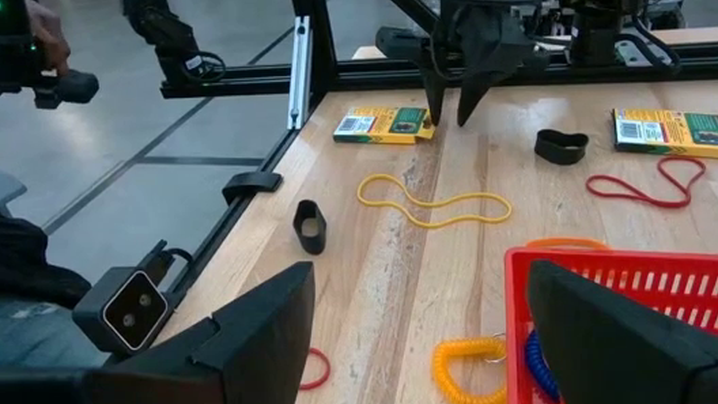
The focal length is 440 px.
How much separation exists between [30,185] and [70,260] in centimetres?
85.5

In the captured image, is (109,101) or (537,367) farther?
(109,101)

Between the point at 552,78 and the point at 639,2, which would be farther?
the point at 552,78

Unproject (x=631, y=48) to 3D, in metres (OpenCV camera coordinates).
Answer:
(0.347, -0.195, 0.541)

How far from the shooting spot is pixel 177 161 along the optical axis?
7.619 ft

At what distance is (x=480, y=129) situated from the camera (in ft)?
1.63

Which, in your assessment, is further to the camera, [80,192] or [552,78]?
[80,192]

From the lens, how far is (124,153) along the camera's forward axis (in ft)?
8.21

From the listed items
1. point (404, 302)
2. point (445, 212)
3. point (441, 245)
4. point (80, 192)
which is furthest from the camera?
point (80, 192)

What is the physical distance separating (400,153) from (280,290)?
0.41m

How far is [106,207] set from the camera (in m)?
2.07

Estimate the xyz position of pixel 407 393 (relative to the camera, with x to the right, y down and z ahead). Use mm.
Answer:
(30, 116, 265)

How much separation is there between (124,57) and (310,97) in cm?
405.4

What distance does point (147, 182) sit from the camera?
7.213ft

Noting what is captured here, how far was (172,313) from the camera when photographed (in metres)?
0.35

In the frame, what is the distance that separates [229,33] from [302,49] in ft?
10.64

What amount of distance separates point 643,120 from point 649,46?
160 mm

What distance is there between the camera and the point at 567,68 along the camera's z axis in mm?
548

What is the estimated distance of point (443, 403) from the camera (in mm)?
256

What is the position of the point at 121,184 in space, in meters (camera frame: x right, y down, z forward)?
(-1.176, -0.088, 2.226)

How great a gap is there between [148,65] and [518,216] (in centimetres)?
400.3

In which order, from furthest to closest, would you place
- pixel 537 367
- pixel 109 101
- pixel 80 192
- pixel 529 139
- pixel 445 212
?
pixel 109 101 → pixel 80 192 → pixel 529 139 → pixel 445 212 → pixel 537 367

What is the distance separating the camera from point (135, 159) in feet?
7.89
